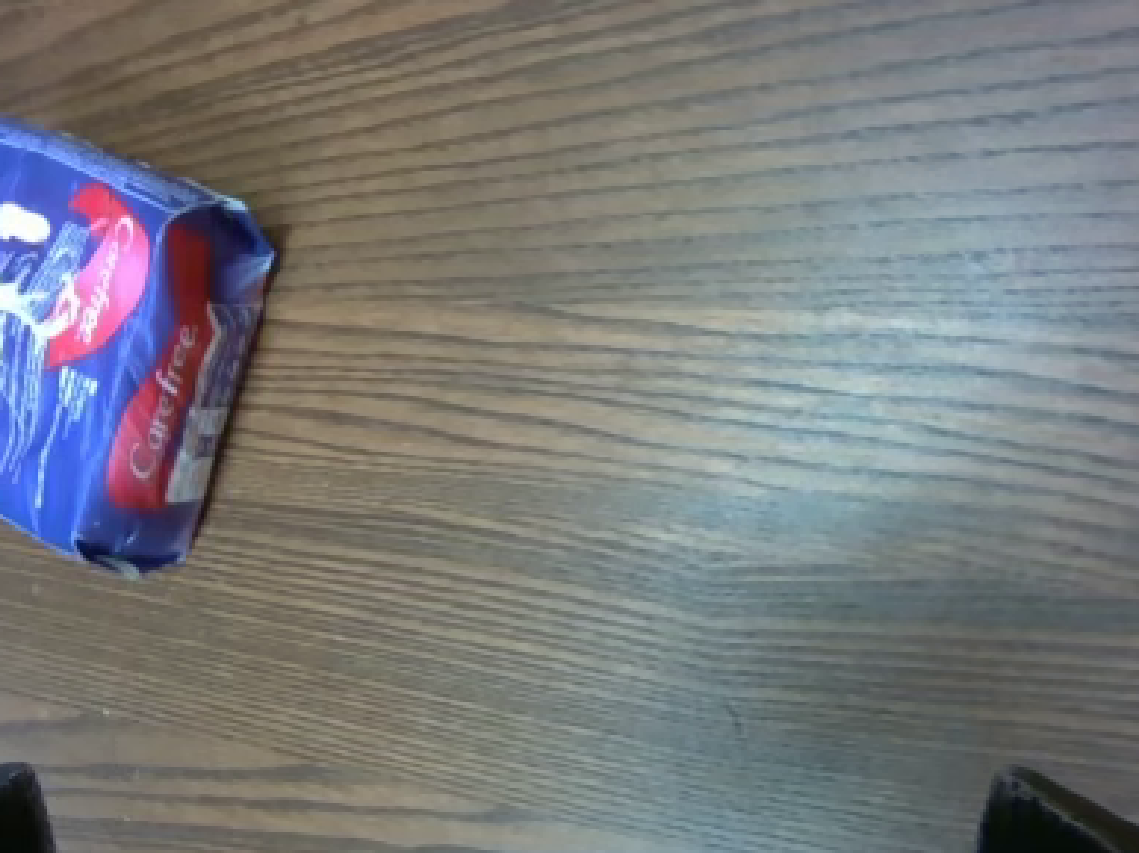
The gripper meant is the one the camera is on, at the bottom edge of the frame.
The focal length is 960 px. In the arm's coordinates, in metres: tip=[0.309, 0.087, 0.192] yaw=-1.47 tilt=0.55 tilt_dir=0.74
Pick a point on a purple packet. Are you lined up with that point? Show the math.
Purple packet: pixel (87, 284)
Where the gripper would land: (746, 590)
Offset right in the picture ≈ -0.197 m
Offset up in the picture ≈ 0.093 m
Picture right, in the arm's axes = (cos(yaw), sin(yaw)) = (cos(-1.47), sin(-1.47)) = (0.101, -0.995)
Picture up, in the arm's axes = (-sin(yaw), cos(yaw)) = (0.995, 0.101)
Move = offset right · picture right + offset up · picture up = -0.197 · (0.101, -0.995) + 0.093 · (0.995, 0.101) = (0.073, 0.205) m
Target = tip + move = (0.309, 0.087) + (0.073, 0.205) = (0.382, 0.292) m
Length of the move = √(0.073² + 0.205²) = 0.218 m
Lined up (within 0.02 m)? 0.218 ≥ 0.02, so no
